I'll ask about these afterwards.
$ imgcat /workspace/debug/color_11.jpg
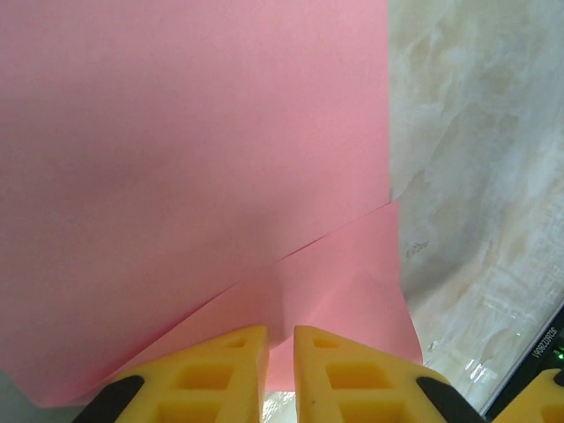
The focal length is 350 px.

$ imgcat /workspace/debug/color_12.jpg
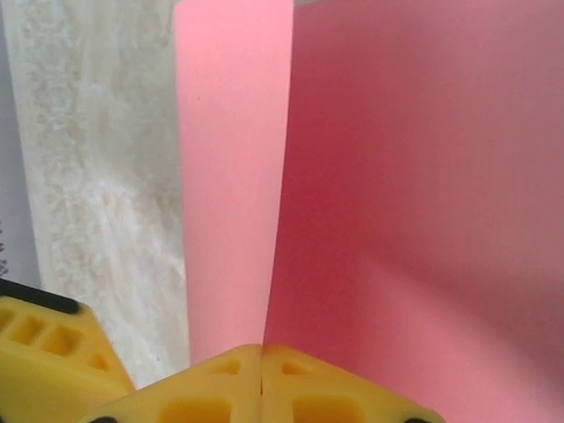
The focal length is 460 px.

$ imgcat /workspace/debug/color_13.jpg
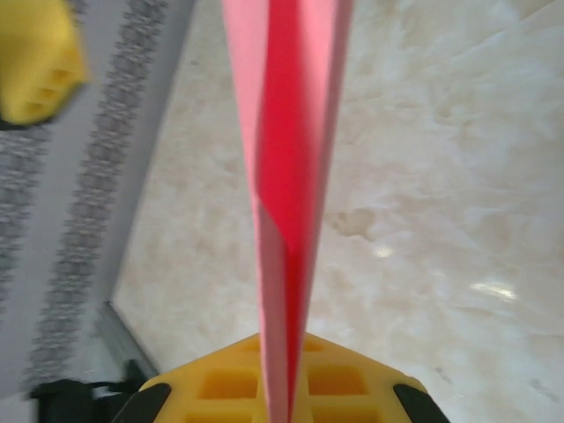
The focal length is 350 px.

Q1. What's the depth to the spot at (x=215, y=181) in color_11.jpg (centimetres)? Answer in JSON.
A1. {"estimate_cm": 6.9}

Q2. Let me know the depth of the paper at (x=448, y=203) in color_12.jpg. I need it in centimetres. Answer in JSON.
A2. {"estimate_cm": 9.9}

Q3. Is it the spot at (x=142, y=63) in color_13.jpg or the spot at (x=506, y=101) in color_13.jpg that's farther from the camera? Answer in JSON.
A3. {"estimate": "spot at (x=142, y=63) in color_13.jpg"}

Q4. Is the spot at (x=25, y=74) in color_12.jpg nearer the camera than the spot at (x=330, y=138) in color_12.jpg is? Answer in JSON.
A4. {"estimate": false}

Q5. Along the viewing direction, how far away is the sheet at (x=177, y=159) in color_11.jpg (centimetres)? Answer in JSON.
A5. {"estimate_cm": 6.3}

